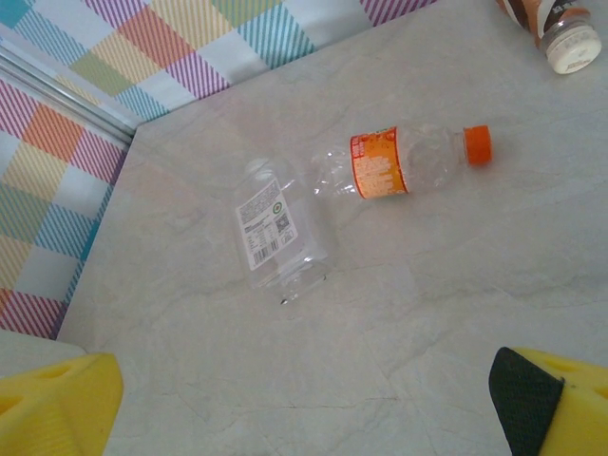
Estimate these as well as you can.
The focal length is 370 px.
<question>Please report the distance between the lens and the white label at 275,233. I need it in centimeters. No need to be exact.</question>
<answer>36 centimeters.</answer>
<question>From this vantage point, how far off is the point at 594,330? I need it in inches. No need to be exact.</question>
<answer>9 inches.</answer>
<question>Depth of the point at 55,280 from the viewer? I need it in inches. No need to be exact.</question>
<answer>28 inches.</answer>
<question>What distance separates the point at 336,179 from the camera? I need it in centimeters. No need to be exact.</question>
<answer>34 centimeters.</answer>
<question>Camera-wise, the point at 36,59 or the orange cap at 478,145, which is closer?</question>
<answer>The orange cap at 478,145.</answer>
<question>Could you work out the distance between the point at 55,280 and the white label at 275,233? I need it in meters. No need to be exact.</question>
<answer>0.58 meters.</answer>
